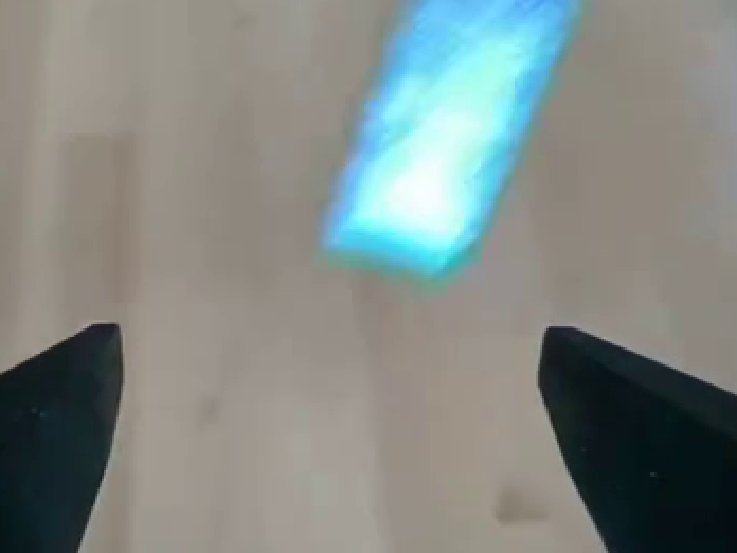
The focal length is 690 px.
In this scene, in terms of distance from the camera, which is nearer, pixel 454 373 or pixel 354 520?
pixel 354 520

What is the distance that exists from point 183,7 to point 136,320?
169mm

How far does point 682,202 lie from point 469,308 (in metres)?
0.131

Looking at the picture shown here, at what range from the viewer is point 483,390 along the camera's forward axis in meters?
0.296

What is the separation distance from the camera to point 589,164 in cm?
35.6

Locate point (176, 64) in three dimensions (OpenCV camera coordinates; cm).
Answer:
(-9.4, -10.4, 32.3)

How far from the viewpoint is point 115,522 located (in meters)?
0.243

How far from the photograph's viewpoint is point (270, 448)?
0.266 meters

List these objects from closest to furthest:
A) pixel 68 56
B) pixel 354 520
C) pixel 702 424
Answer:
pixel 702 424 < pixel 354 520 < pixel 68 56

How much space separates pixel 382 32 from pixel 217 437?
22.2cm

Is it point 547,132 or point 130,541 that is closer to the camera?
point 130,541

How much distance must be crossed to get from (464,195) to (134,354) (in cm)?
15.7

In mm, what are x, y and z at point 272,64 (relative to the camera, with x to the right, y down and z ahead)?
(-48, -106, 335)

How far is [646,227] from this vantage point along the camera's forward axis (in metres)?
0.348

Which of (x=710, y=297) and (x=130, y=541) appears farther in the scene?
(x=710, y=297)

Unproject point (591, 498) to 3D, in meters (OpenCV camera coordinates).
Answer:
(0.030, 0.030, 0.101)

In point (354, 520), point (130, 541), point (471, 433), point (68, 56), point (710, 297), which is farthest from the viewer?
point (710, 297)

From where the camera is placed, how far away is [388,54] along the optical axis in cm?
35.5

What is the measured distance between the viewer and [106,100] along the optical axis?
0.307 meters

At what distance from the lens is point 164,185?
0.297 meters

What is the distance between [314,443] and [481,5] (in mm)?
173

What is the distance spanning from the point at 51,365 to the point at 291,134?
9.90 inches

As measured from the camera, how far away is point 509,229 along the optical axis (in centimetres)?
33.0
